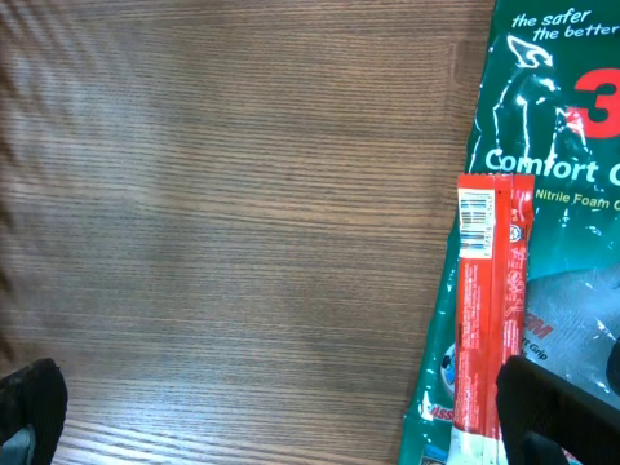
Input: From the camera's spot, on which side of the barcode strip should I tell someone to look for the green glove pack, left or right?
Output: right
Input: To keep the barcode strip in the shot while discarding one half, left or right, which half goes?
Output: left
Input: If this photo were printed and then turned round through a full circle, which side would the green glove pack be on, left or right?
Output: right
